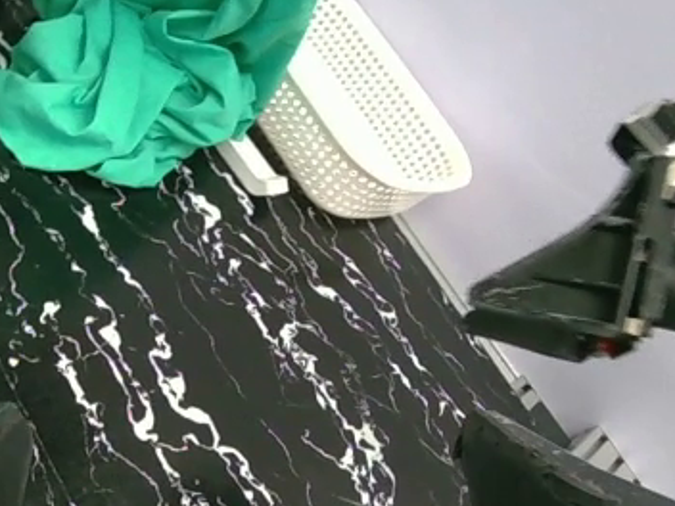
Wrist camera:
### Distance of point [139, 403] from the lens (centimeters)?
Depth: 52.0 centimeters.

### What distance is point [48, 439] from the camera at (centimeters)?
Around 46.1 centimeters.

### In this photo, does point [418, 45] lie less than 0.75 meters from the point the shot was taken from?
no

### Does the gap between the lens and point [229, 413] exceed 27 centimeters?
yes

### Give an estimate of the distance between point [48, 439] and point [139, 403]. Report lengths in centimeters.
I get 7.5 centimeters.

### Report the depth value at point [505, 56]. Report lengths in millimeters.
It's about 892 millimeters away.

